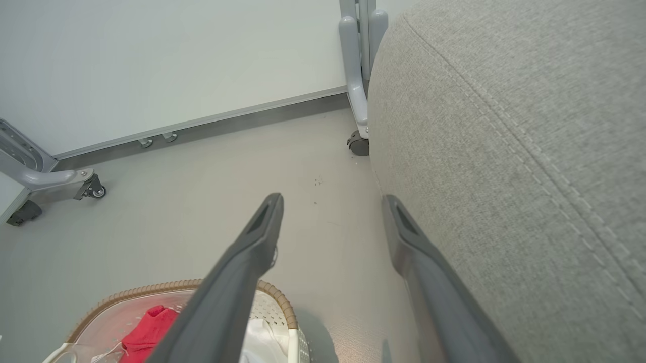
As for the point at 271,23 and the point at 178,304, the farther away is the point at 271,23.
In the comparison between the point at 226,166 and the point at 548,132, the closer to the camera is the point at 548,132.
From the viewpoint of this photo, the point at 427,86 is 19 centimetres away.
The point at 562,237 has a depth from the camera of 10 centimetres.
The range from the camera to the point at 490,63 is 16 centimetres.
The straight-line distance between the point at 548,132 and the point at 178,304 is 43 centimetres.
